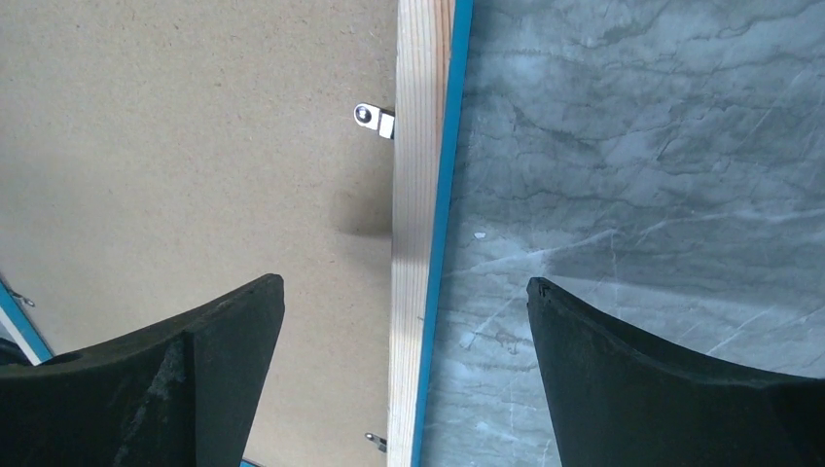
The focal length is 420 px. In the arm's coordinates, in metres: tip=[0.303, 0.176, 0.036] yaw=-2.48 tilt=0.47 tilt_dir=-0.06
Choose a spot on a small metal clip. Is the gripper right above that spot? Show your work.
Small metal clip: pixel (371, 437)
Where the gripper would land: (414, 268)
Gap right in the picture ≈ -0.033 m
Gap up in the picture ≈ -0.142 m
Picture right, in the arm's axes = (cos(yaw), sin(yaw)) = (cos(-2.48), sin(-2.48)) = (-0.789, -0.614)
Picture up, in the arm's axes = (-sin(yaw), cos(yaw)) = (0.614, -0.789)
Move = gap right × picture right + gap up × picture up = -0.033 × (-0.789, -0.614) + (-0.142) × (0.614, -0.789) = (-0.061, 0.132) m
Goal = tip + move = (0.303, 0.176) + (-0.061, 0.132) = (0.242, 0.308) m
Distance to move = √((-0.061)² + 0.132²) = 0.145 m
Lined up (within 0.02 m)? 0.145 ≥ 0.02, so no
